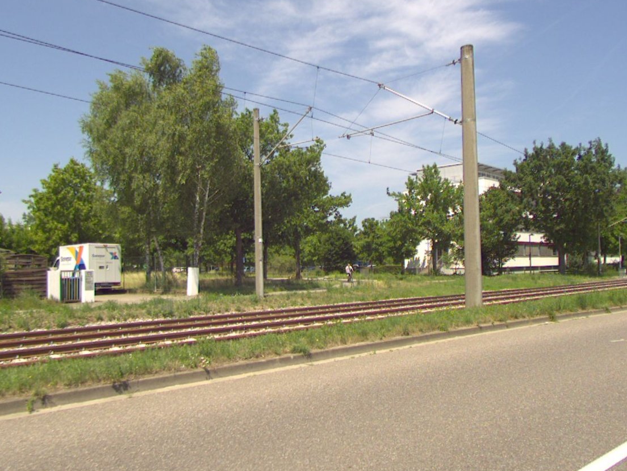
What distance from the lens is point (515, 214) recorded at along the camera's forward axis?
56.8m

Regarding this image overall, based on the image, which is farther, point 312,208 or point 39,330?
point 312,208

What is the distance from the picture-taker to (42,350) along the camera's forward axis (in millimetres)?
10360

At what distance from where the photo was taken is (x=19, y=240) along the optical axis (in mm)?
67851

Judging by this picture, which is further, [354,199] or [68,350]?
[354,199]

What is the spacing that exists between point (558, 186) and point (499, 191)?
33.2 feet

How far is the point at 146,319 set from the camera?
1653 centimetres

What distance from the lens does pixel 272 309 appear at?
19.3 meters

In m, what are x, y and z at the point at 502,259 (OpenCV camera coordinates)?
(20.28, 2.46, 62.43)

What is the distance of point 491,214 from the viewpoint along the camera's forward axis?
62.6 meters

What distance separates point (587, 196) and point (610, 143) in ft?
17.5

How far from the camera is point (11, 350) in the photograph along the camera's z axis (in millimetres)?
9925

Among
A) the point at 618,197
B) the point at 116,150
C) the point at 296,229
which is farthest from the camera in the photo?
the point at 618,197

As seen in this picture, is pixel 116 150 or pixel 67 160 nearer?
pixel 116 150

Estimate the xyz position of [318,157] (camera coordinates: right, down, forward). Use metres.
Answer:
(0.29, -4.48, 34.04)

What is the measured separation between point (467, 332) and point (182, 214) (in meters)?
19.9

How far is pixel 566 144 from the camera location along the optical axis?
2339 inches

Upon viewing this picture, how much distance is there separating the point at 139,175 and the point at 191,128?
4.10 meters

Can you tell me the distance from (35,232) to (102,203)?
83.9 ft

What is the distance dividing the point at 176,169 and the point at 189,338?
50.6 feet

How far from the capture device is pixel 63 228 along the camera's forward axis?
1999 inches

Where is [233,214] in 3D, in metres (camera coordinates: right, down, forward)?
(-4.89, -1.21, 34.05)

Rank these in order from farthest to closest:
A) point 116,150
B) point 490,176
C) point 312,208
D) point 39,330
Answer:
point 490,176 → point 312,208 → point 116,150 → point 39,330
